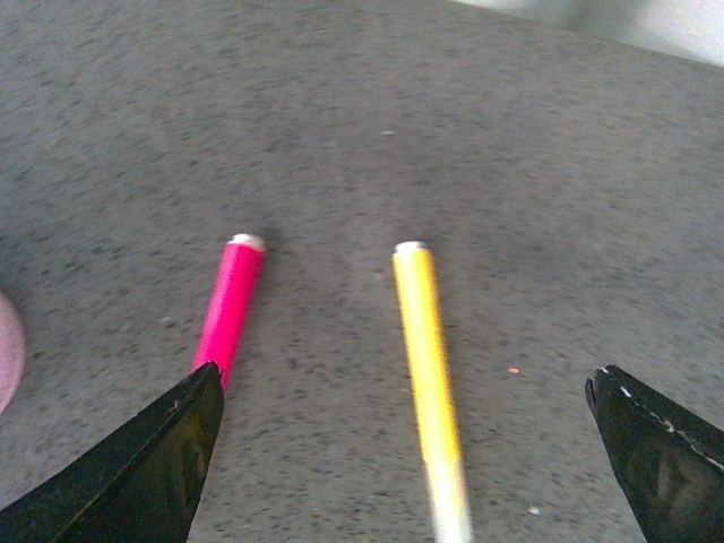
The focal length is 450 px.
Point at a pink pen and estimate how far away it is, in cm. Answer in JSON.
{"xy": [242, 260], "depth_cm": 20.3}
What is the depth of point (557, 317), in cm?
21.0
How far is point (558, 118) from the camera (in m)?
0.230
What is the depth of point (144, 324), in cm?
20.5
